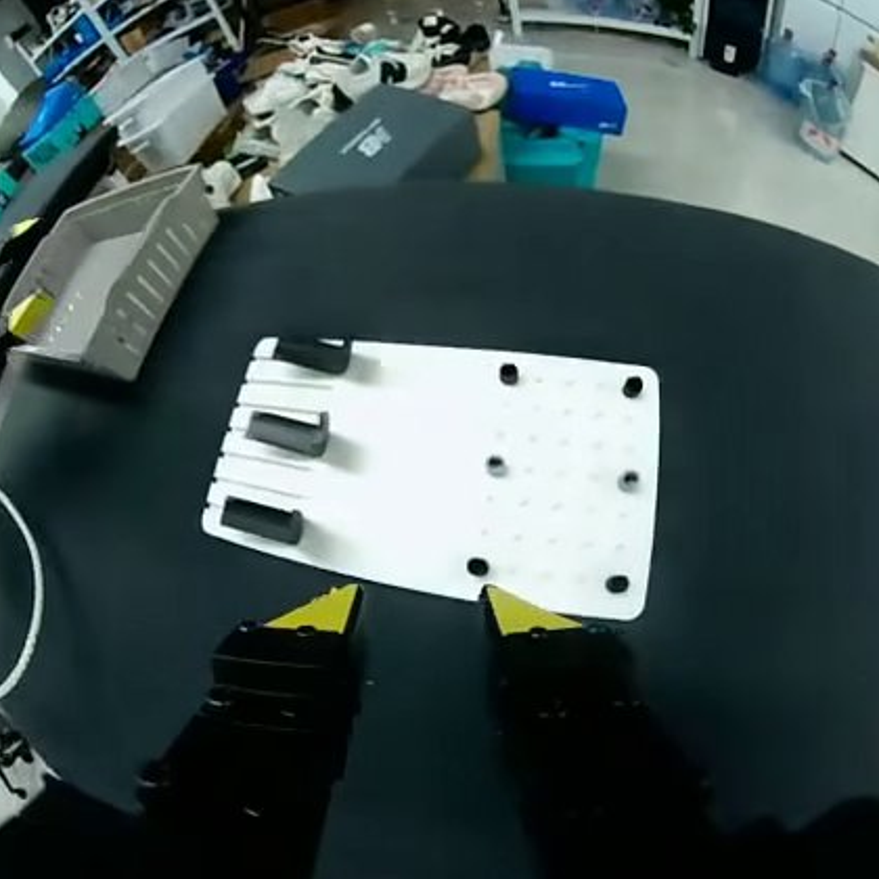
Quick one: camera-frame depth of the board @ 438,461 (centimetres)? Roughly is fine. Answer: 27 centimetres
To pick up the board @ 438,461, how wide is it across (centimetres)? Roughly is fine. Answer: 16 centimetres
